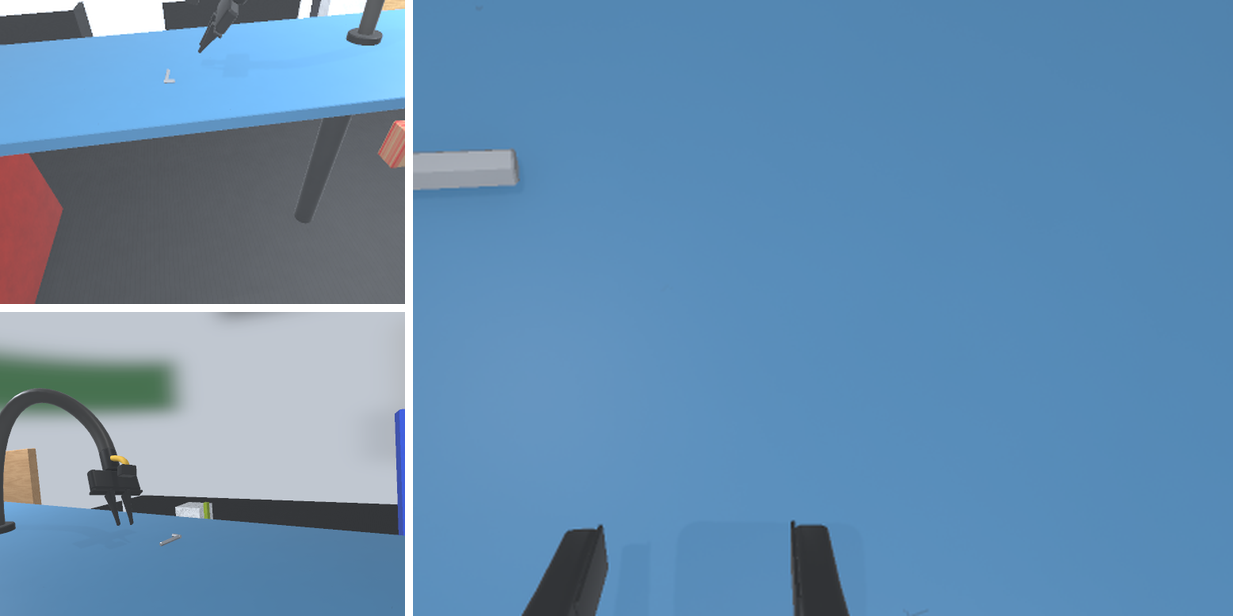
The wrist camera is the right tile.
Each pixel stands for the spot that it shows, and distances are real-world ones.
Tell me the distance between the spot at pixel 428,267 and the spot at pixel 999,313. about 131mm
Tell me the distance between the spot at pixel 425,466 and the spot at pixel 502,14. about 104mm
Tell me the distance between the spot at pixel 596,202 and the spot at pixel 784,152. about 47mm
Please tell me the depth of the spot at pixel 999,313 as seen from the camera. about 172mm
In terms of depth, which comes first from the camera: the spot at pixel 425,466 or the spot at pixel 596,202? the spot at pixel 425,466
Guess how far the spot at pixel 502,14 is from the lens. about 158mm
